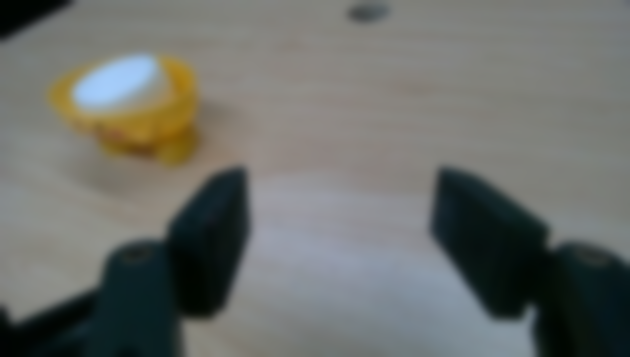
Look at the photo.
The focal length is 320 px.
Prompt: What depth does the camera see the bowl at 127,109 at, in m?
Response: I'd estimate 0.214 m.

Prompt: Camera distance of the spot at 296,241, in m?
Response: Estimated at 0.192 m.

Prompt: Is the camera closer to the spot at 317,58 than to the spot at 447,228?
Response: No

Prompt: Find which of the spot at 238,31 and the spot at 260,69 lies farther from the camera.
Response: It's the spot at 238,31.

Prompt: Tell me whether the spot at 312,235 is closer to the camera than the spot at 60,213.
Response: Yes

